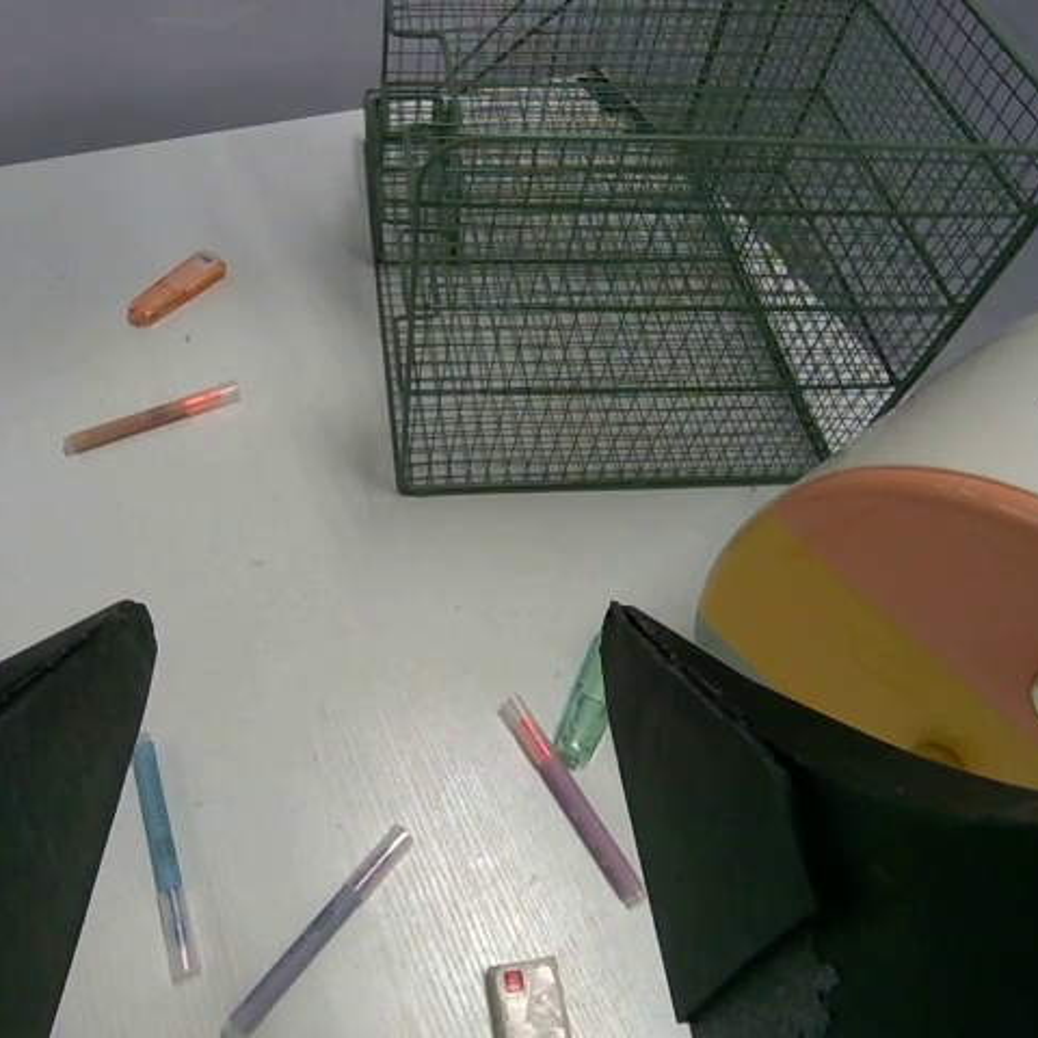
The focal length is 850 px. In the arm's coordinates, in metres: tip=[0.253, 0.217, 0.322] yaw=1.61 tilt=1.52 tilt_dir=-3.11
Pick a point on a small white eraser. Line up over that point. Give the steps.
Small white eraser: pixel (524, 1000)
Where the gripper would land: (342, 951)
Gap right in the picture: about 0.082 m
Gap up in the picture: about -0.020 m
Picture right, in the arm's axes = (cos(yaw), sin(yaw)) = (cos(1.61), sin(1.61)) = (-0.039, 0.999)
Picture up, in the arm's axes = (-sin(yaw), cos(yaw)) = (-0.999, -0.039)
Move = gap right * picture right + gap up * picture up = 0.082 * (-0.039, 0.999) + (-0.020) * (-0.999, -0.039) = (0.017, 0.083) m
Goal = tip + move = (0.253, 0.217) + (0.017, 0.083) = (0.270, 0.300) m
Length of the move = sqrt(0.017^2 + 0.083^2) = 0.085 m
Lined up before moving (within 0.02 m)? 0.085 >= 0.02, so no
